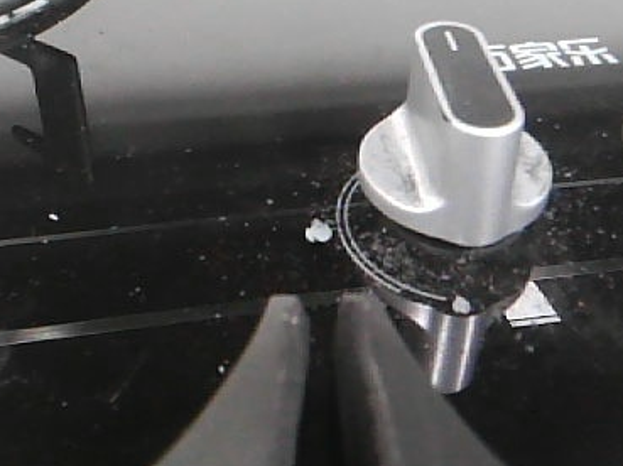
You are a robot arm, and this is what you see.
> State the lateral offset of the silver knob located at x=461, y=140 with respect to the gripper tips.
Right by 0.028 meters.
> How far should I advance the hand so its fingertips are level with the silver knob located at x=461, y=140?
About 0.052 meters.
